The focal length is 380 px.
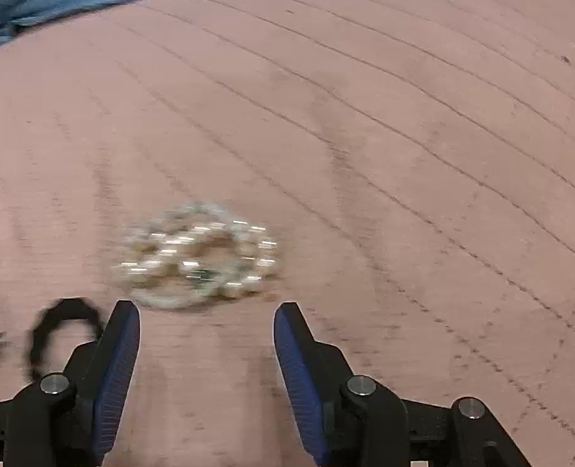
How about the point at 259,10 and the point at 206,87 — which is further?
the point at 259,10

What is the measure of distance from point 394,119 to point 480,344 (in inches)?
4.77

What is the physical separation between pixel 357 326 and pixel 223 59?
0.198 m

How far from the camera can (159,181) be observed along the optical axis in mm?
203

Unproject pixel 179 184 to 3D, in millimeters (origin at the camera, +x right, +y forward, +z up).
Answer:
(-58, 200, 27)

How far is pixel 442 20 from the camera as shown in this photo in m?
0.228

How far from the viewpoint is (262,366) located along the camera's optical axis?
5.84 inches

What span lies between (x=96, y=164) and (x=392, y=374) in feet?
0.679

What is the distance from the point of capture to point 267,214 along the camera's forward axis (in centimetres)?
18.3

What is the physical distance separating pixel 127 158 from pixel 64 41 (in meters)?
0.233

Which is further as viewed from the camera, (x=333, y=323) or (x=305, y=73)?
(x=305, y=73)

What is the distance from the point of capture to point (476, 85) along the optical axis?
7.74 inches

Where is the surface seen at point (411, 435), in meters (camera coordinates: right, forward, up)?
(0.029, 0.072, -0.044)

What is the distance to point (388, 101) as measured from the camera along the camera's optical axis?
20.2 centimetres

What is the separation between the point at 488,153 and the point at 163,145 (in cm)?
18.5

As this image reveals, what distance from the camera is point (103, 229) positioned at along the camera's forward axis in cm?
19.4

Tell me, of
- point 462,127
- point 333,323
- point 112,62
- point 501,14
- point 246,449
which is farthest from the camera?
point 112,62

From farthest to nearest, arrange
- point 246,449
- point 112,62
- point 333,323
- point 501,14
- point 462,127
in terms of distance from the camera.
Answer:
1. point 112,62
2. point 501,14
3. point 462,127
4. point 333,323
5. point 246,449

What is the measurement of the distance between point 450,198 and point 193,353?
13.5 centimetres

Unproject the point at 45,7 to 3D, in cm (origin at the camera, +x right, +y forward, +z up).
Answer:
(-30.4, 36.2, 30.2)

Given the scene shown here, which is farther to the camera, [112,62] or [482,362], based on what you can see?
[112,62]

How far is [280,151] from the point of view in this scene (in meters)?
0.198

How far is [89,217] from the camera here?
0.656ft
